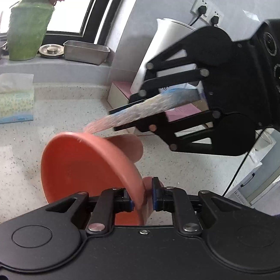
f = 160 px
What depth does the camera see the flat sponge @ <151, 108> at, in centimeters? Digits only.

14.3

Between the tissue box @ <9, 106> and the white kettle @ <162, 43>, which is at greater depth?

white kettle

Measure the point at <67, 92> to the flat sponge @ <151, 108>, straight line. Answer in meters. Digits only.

0.361

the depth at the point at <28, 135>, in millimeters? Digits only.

279

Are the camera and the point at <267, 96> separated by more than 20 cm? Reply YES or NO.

NO

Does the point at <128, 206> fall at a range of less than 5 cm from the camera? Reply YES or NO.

NO

